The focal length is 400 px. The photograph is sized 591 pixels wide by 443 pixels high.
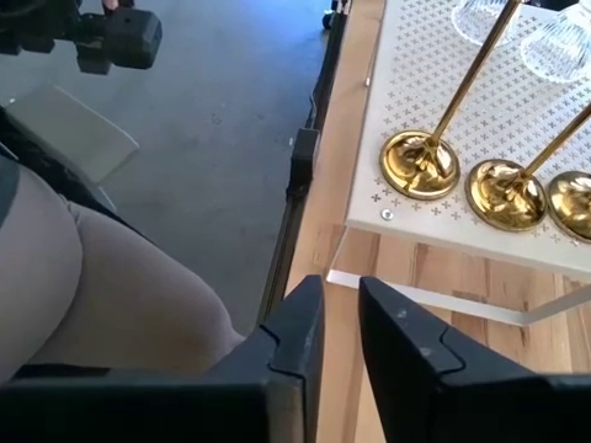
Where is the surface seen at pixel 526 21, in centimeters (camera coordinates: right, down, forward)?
(25.4, -22.0, 42.6)

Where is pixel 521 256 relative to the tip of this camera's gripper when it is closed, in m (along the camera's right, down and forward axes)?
(0.158, 0.008, 0.189)

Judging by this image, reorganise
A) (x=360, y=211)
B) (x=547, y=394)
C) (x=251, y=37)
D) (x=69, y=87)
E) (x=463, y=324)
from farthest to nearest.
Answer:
(x=251, y=37), (x=69, y=87), (x=463, y=324), (x=360, y=211), (x=547, y=394)

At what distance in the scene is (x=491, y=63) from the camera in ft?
1.29

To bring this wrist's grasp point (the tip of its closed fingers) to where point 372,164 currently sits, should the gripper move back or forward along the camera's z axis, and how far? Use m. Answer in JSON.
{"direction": "forward", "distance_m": 0.219}

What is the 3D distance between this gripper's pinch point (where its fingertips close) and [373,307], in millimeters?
21

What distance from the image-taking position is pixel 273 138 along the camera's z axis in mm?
1536

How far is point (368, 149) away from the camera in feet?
1.09

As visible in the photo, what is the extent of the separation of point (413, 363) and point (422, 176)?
263mm

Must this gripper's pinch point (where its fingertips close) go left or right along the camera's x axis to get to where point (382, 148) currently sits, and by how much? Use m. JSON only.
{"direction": "right", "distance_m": 0.057}

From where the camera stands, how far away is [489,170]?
1.050 feet

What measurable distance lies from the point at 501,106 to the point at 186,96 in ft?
4.74

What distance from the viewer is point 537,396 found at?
0.121 feet

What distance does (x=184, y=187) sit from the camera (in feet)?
4.65

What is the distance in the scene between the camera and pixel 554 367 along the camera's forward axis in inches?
16.22

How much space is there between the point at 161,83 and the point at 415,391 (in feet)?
5.80

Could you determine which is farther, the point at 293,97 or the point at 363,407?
the point at 293,97

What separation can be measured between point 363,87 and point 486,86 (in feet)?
0.73

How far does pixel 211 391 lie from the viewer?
0.03 metres

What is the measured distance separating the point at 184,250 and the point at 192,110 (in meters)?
0.59

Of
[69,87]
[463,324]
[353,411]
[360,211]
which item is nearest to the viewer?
[360,211]

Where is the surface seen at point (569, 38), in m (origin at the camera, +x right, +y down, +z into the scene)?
(0.273, -0.182, 0.385)

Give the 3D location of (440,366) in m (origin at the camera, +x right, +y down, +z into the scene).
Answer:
(0.022, 0.022, 0.060)

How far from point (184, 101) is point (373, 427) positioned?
148.4cm

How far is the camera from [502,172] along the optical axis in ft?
1.04

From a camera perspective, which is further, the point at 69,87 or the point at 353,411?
the point at 69,87

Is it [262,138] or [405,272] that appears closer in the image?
[405,272]
